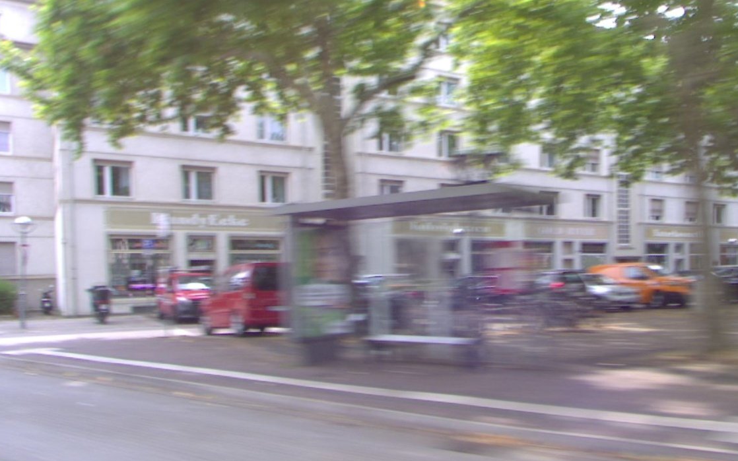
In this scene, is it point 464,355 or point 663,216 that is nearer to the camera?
point 464,355

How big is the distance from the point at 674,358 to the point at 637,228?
38.3m

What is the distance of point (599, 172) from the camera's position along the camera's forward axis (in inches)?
1709

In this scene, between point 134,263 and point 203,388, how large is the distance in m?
27.9

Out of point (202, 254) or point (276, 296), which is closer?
point (276, 296)

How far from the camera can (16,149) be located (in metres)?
37.3

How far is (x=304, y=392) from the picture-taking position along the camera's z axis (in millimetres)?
8362

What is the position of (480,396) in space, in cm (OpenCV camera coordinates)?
(132, 190, 748)

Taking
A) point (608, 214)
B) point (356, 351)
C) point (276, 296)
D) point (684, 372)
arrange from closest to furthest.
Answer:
point (684, 372) < point (356, 351) < point (276, 296) < point (608, 214)

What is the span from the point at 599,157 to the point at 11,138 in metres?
34.8

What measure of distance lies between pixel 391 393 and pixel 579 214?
3683 cm

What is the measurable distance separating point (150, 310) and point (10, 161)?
41.7ft

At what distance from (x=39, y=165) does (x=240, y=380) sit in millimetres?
32509

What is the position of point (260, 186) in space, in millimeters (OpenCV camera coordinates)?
(-5215, -2003, 33313)

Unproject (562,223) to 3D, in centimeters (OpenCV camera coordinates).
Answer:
(1270, -51, 4138)

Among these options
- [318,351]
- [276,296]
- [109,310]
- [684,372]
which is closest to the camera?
[684,372]

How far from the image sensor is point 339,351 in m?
11.1

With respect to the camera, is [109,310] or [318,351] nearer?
[318,351]

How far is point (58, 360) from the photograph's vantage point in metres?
12.3

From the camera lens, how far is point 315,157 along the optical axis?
34.6 metres

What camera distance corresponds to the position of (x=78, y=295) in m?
29.4

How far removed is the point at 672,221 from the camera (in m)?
46.1

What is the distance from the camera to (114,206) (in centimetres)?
3040
